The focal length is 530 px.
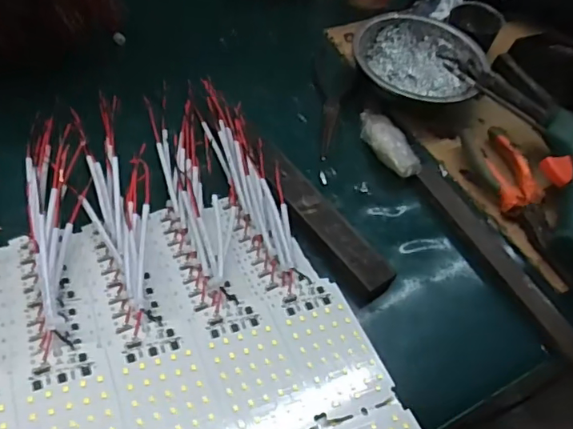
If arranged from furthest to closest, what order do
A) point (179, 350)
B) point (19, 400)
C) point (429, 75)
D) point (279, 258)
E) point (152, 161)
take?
point (429, 75), point (152, 161), point (279, 258), point (179, 350), point (19, 400)

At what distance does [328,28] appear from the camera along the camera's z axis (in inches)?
22.87

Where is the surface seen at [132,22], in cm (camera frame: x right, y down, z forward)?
(-15.3, -19.0, 52.5)

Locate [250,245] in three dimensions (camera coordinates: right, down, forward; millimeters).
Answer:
(-27, 23, 383)

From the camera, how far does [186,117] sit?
0.44 m

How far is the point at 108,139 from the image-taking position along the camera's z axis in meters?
0.42

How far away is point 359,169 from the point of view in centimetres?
46.2

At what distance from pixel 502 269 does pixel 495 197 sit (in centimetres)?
7.1

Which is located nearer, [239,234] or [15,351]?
[15,351]

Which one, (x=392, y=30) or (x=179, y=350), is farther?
(x=392, y=30)

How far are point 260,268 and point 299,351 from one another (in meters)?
0.08

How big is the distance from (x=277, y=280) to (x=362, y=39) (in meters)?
0.28

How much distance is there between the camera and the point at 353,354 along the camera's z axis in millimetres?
312

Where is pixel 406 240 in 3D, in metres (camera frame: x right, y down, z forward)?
(0.095, 0.021, 0.426)

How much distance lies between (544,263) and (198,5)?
426mm

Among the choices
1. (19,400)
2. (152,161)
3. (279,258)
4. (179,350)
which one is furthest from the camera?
(152,161)

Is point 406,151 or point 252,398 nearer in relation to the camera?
point 252,398

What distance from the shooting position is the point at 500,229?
0.44m

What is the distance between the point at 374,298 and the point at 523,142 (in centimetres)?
23.1

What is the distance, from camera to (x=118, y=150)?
1.349 feet

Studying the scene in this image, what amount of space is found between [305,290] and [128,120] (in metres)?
0.22

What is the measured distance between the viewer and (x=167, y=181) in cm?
40.4

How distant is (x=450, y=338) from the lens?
1.251 feet
